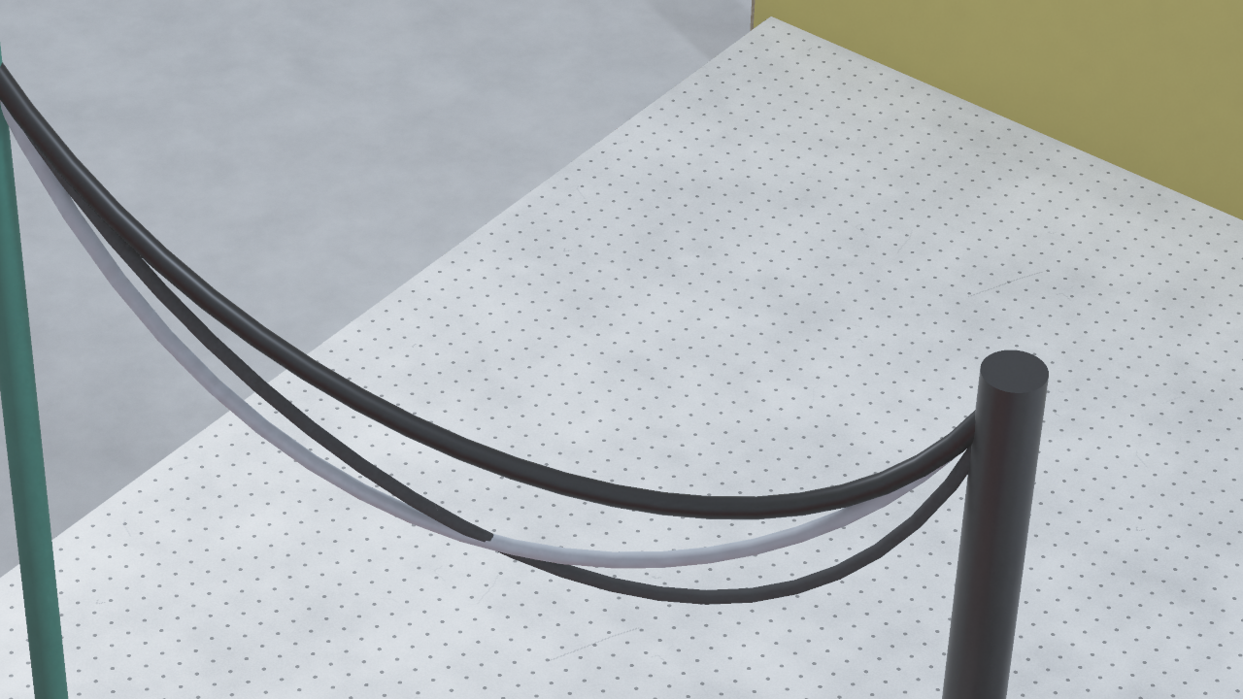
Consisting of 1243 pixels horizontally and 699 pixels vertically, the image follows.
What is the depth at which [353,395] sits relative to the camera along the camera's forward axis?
1.268 metres

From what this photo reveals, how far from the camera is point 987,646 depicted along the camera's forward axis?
4.202 ft

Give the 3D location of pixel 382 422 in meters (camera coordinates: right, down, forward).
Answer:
(-0.088, 0.027, 1.272)

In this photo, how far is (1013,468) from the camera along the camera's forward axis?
1.227 m

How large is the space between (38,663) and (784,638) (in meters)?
0.384

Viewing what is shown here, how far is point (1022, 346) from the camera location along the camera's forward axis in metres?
1.782

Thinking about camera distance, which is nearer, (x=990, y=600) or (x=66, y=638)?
(x=990, y=600)

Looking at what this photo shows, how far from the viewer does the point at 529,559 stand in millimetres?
1304

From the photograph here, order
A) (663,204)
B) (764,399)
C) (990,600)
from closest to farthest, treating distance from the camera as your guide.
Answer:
(990,600) → (764,399) → (663,204)

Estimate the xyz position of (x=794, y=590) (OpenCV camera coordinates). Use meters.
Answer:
(0.065, 0.090, 1.292)

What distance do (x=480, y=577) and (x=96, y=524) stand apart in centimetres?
18.7

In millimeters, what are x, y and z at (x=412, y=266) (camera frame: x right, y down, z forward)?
(-176, -70, 2914)

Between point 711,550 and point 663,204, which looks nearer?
point 711,550

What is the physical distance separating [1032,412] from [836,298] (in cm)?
59.9

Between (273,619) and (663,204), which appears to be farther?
(663,204)

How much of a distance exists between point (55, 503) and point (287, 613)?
3.587 ft

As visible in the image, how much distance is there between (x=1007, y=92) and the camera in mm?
1932

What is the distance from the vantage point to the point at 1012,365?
1.217m

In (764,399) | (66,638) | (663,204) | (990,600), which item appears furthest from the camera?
(663,204)

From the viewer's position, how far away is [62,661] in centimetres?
138.2

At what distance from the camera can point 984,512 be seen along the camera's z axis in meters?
1.242

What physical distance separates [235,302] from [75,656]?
1299mm

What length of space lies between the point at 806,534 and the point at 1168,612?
1.331 feet
